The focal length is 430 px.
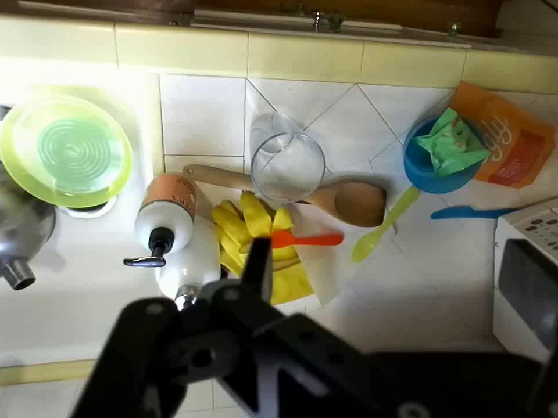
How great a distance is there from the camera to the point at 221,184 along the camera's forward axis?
0.62 meters

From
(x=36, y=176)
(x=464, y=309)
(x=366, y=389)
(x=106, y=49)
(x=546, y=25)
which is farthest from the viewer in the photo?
(x=546, y=25)

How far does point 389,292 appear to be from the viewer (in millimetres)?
772

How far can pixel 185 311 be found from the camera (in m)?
0.12

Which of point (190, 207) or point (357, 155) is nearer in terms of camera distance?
point (190, 207)

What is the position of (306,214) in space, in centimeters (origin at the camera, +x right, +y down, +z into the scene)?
(4.2, 0.9, 66.1)

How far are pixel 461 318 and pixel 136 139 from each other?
0.68 m

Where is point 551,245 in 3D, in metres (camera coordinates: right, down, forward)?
(0.402, 0.053, 0.606)

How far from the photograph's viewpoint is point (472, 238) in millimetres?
744

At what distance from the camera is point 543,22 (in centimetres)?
128.1

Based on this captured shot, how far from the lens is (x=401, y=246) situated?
72.9 centimetres

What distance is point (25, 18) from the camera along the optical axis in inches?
19.46

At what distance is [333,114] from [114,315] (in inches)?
18.58

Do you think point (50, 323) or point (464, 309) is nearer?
point (50, 323)

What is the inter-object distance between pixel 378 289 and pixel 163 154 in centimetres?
44.0

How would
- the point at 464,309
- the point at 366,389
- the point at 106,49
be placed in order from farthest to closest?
the point at 464,309, the point at 106,49, the point at 366,389

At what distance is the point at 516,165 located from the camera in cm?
64.2

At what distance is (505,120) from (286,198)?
1.155 feet

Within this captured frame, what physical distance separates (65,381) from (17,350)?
0.320 feet

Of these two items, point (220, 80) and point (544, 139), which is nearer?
point (220, 80)

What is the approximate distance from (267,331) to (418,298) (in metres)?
0.76

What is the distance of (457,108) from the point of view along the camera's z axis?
2.040 feet

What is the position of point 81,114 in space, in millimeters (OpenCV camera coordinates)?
(-246, -119, 549)
